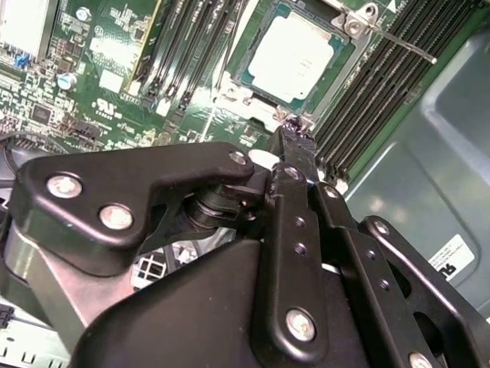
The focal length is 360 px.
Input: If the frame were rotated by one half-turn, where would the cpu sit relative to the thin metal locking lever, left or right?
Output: right
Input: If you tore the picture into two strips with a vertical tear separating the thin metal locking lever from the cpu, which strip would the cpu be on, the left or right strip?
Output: left
